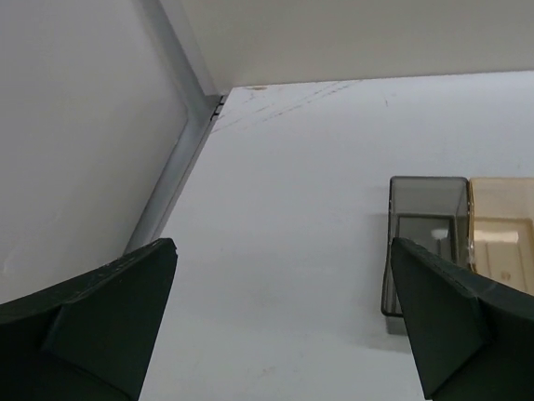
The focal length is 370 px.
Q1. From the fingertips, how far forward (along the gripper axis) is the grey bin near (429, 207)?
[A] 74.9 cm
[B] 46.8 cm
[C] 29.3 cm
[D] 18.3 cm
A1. [D]

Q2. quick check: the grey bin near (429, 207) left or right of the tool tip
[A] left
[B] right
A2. [B]

